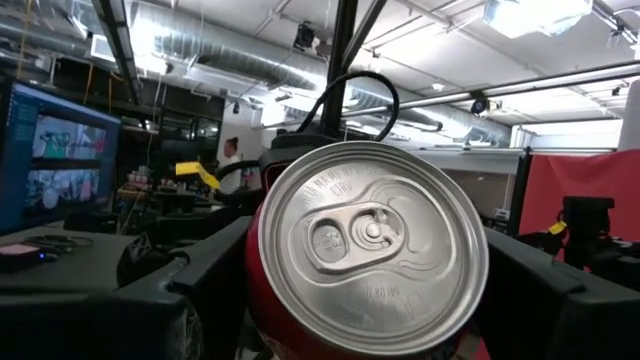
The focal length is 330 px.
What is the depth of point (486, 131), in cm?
525.0
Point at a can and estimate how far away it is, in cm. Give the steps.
Location: (367, 251)
Opposite edges: (246, 250), (487, 250)
Size in the image = 487 - 246 = 241 px
True size ≈ 5.5 cm
Depth = focal length * true size / size in the image = 330 * 5.5 / 241 = 7.5 cm
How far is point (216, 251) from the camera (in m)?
0.083
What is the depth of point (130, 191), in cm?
352.3
